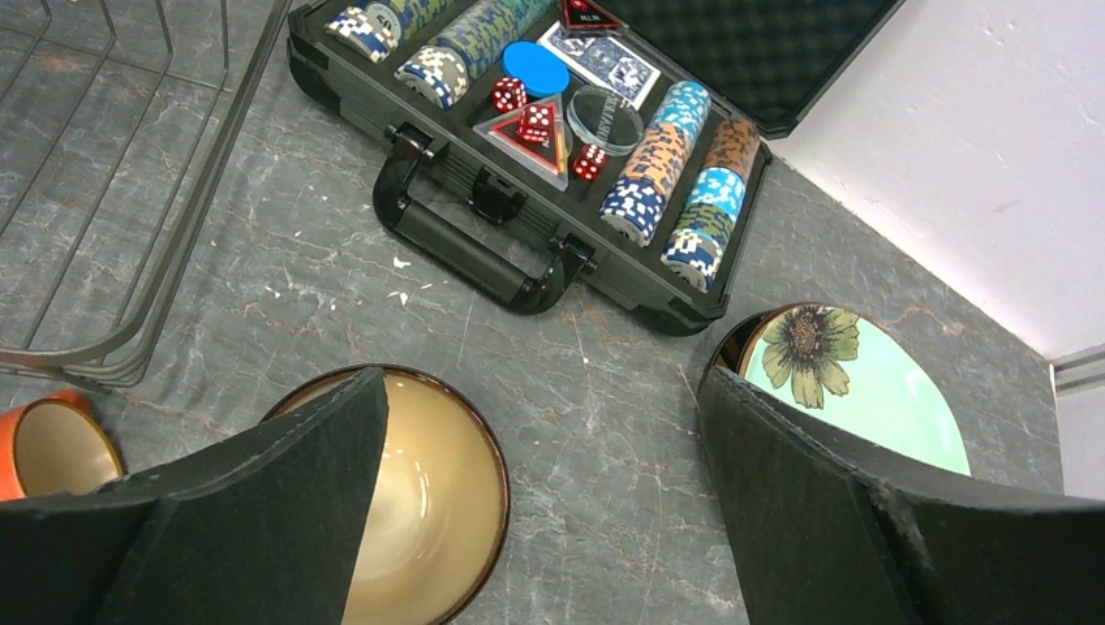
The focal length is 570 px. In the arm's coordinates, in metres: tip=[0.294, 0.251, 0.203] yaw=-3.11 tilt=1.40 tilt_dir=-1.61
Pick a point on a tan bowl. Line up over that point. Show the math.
Tan bowl: at (437, 495)
Where the gripper would land: (435, 485)
Error right in the picture ≈ 0.002 m
Error up in the picture ≈ -0.004 m
Picture right, in the arm's axes = (cos(yaw), sin(yaw)) = (cos(-3.11), sin(-3.11)) = (-1.000, -0.032)
Picture up, in the arm's axes = (-sin(yaw), cos(yaw)) = (0.032, -1.000)
Move = error right * picture right + error up * picture up = 0.002 * (-1.000, -0.032) + (-0.004) * (0.032, -1.000) = (-0.002, 0.004) m
Target = tip + move = (0.294, 0.251) + (-0.002, 0.004) = (0.292, 0.255) m
Length of the move = sqrt((-0.002)^2 + 0.004^2) = 0.004 m
Lined up before the move (within 0.02 m)? 0.004 < 0.02, so yes
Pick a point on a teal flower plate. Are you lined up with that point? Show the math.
Teal flower plate: at (860, 384)
Where the gripper would land: (435, 485)
Error right in the picture ≈ 0.312 m
Error up in the picture ≈ 0.096 m
Picture right, in the arm's axes = (cos(yaw), sin(yaw)) = (cos(-3.11), sin(-3.11)) = (-1.000, -0.032)
Picture up, in the arm's axes = (-sin(yaw), cos(yaw)) = (0.032, -1.000)
Move = error right * picture right + error up * picture up = 0.312 * (-1.000, -0.032) + 0.096 * (0.032, -1.000) = (-0.309, -0.106) m
Target = tip + move = (0.294, 0.251) + (-0.309, -0.106) = (-0.015, 0.145) m
Length of the move = sqrt((-0.309)^2 + (-0.106)^2) = 0.327 m
Lined up (within 0.02 m)? 0.327 >= 0.02, so no
